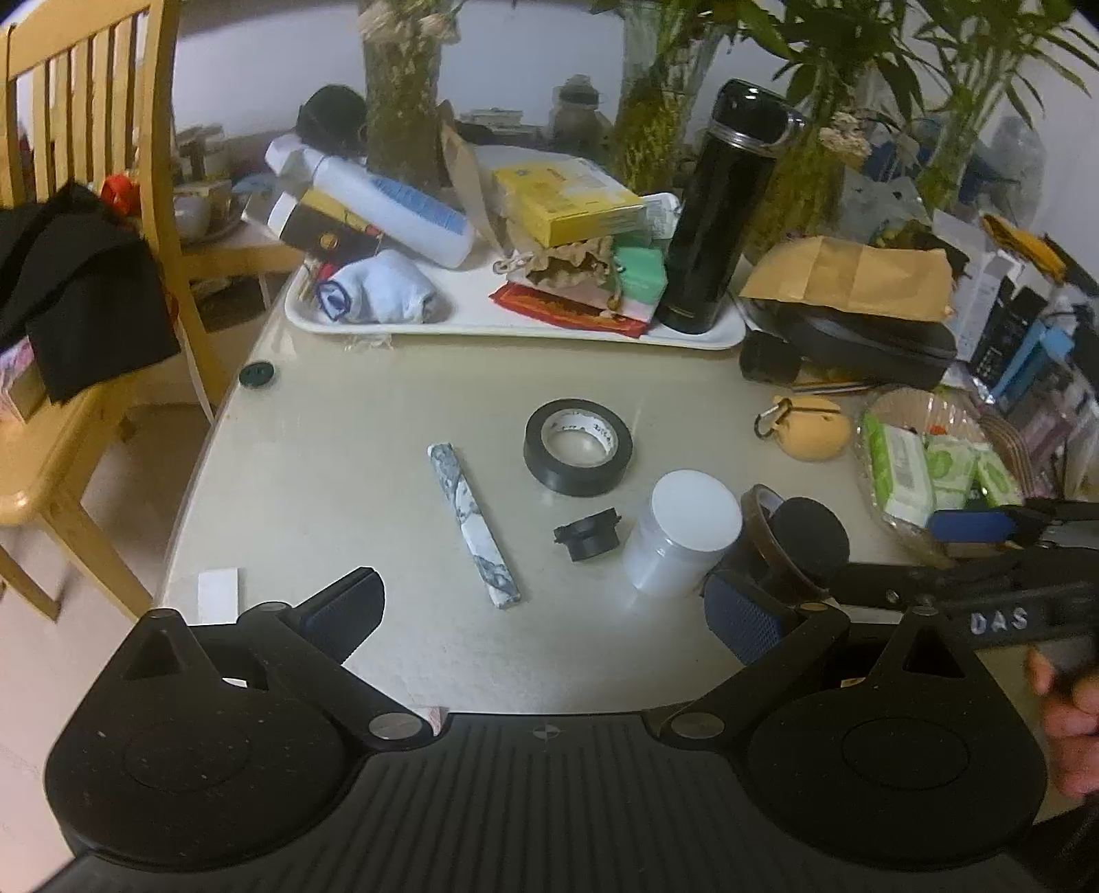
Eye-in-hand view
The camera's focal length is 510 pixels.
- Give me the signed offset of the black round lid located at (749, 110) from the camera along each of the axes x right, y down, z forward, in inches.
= (5.9, -10.1, 11.5)
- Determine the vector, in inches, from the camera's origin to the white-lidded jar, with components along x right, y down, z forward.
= (2.9, 1.3, 9.9)
